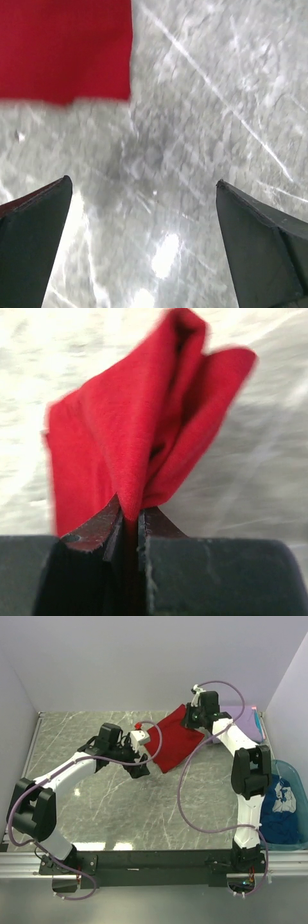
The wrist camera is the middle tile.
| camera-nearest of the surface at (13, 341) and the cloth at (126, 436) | cloth at (126, 436) |
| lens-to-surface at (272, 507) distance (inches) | 9.4 |
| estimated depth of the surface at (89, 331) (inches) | 11.9 |
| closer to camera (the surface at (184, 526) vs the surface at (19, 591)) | surface at (19, 591) |
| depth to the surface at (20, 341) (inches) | 13.2 |
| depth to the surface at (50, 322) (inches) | 12.6 |
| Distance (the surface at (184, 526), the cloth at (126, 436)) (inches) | 6.7 |
